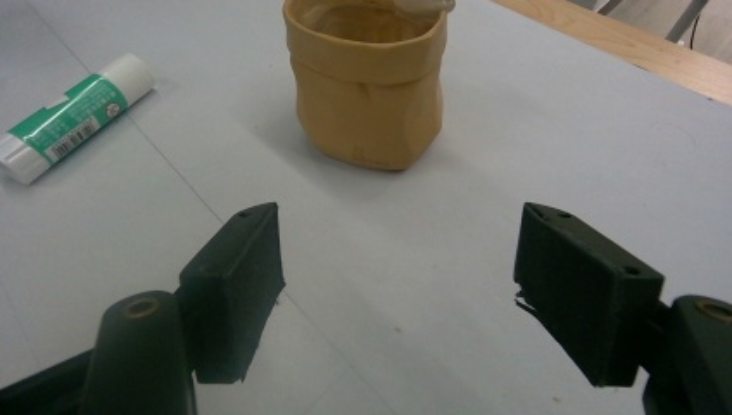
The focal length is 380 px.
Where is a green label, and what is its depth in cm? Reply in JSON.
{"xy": [64, 123], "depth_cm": 20.5}
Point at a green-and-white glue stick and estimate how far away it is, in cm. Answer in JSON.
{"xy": [38, 142], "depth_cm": 19.7}
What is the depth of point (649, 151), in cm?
22.8
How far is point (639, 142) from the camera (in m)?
0.232
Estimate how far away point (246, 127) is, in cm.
23.4
